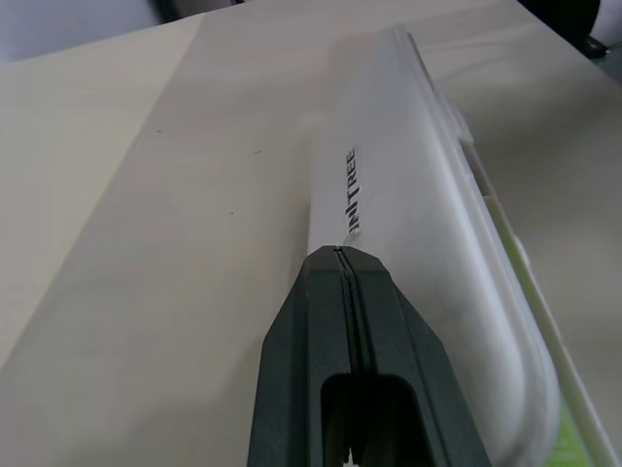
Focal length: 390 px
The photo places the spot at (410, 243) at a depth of 0.11 m.
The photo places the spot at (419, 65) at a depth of 0.15 m.
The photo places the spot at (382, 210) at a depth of 0.13 m.
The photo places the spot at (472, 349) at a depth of 0.08 m.
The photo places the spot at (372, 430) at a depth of 0.07 m.
